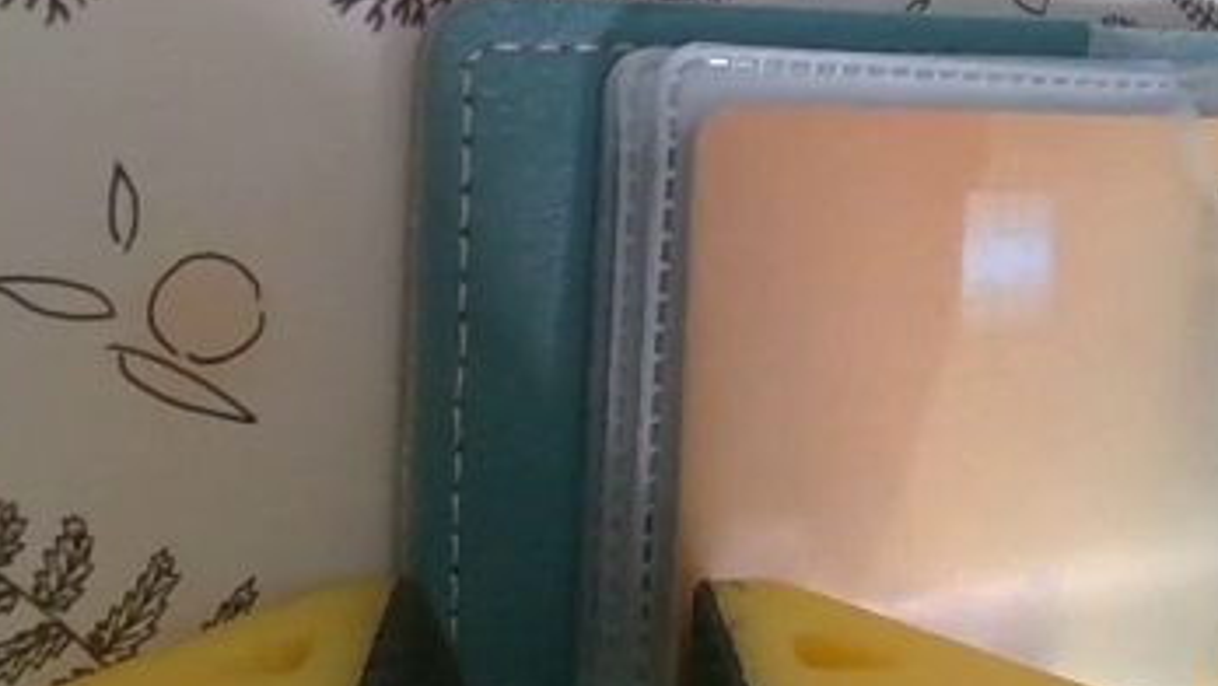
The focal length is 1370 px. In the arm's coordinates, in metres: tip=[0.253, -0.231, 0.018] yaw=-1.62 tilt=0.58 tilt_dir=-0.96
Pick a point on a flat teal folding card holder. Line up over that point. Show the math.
Flat teal folding card holder: pixel (509, 320)
Going straight down, the gripper lands at: (544, 637)
Error right in the image ≈ -0.001 m
Error up in the image ≈ 0.023 m
Image right, in the arm's axes = (cos(yaw), sin(yaw)) = (cos(-1.62), sin(-1.62)) = (-0.049, -0.999)
Image up, in the arm's axes = (-sin(yaw), cos(yaw)) = (0.999, -0.049)
Move = error right × image right + error up × image up = -0.001 × (-0.049, -0.999) + 0.023 × (0.999, -0.049) = (0.023, 0.000) m
New position = tip + move = (0.253, -0.231) + (0.023, 0.000) = (0.276, -0.231) m
Distance to move = √(0.023² + 0.000²) = 0.023 m
Already lined up (within 0.02 m)? 0.023 ≥ 0.02, so no
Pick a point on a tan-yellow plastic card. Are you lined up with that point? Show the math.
Tan-yellow plastic card: pixel (971, 390)
Going straight down, the gripper lands at: (544, 637)
Error right in the image ≈ 0.035 m
Error up in the image ≈ 0.014 m
Image right, in the arm's axes = (cos(yaw), sin(yaw)) = (cos(-1.62), sin(-1.62)) = (-0.049, -0.999)
Image up, in the arm's axes = (-sin(yaw), cos(yaw)) = (0.999, -0.049)
Move = error right × image right + error up × image up = 0.035 × (-0.049, -0.999) + 0.014 × (0.999, -0.049) = (0.012, -0.036) m
New position = tip + move = (0.253, -0.231) + (0.012, -0.036) = (0.265, -0.267) m
Distance to move = √(0.012² + (-0.036)²) = 0.038 m
Lined up (within 0.02 m)? 0.038 ≥ 0.02, so no
